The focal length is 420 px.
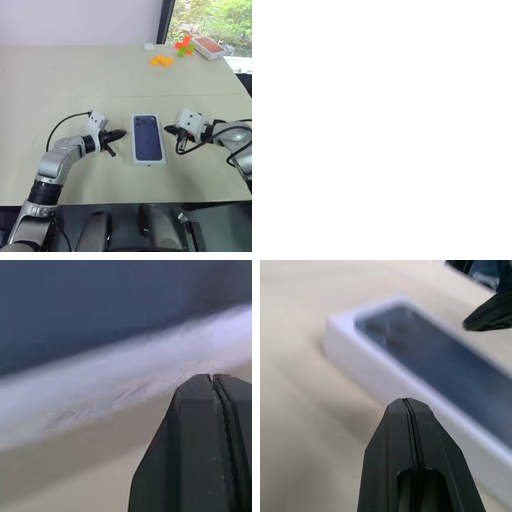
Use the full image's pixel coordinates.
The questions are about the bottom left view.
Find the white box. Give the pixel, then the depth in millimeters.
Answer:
[108, 381], 100 millimeters

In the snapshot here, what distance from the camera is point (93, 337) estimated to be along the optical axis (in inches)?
3.87

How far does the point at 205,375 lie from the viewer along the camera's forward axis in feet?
0.286

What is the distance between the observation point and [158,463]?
0.229 feet

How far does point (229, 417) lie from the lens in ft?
0.242

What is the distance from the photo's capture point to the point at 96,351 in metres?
0.098

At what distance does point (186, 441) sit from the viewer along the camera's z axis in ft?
0.224

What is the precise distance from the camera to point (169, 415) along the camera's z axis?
7.9cm

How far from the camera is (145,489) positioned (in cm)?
6.7
